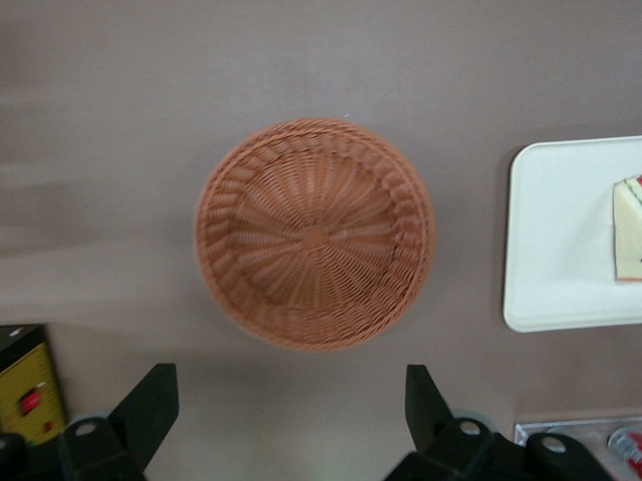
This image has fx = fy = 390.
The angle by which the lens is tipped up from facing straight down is 14°.
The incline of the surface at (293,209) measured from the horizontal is 3°.
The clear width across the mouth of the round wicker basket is 0.273 metres.
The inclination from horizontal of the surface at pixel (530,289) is 0°.
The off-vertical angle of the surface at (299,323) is 36°.
